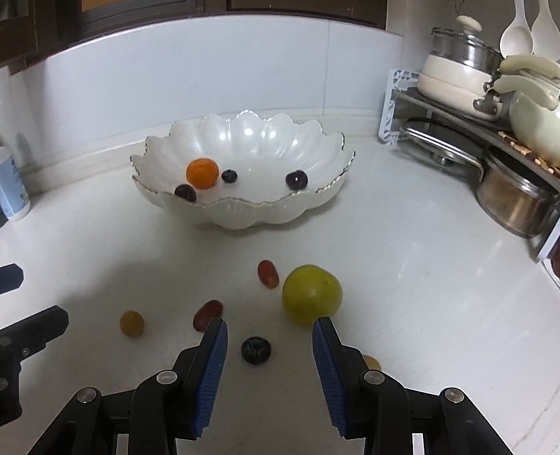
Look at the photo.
<question>Checking: how far is the yellow berry at (131,323) from my camera right now? I need it in centimetres. Roughly is fine.</question>
<answer>20 centimeters</answer>
<question>How far is the rack at (487,138) from where the picture was taken? I need it in centimetres. Roughly is fine.</question>
<answer>32 centimeters</answer>
<question>how far away is the green fruit at (312,295) from the camera in this shot
I need it in centimetres. Roughly is fine.</question>
<answer>20 centimeters</answer>
<question>I'd like the distance from the camera to the dark berry at (255,349). I need it in centimetres. Roughly is fine.</question>
<answer>19 centimeters</answer>
<question>Check whether the distance from the camera to the white scalloped bowl at (241,215) is below 41 centimeters. Yes or no?</question>
<answer>yes</answer>
<question>Who is nearer to the camera, the orange fruit at (202,172) or the point at (39,329)?</question>
<answer>the point at (39,329)</answer>
<question>Am I right that the point at (117,319) is closer to the camera than the point at (358,59), or not? Yes or no?</question>
<answer>yes</answer>
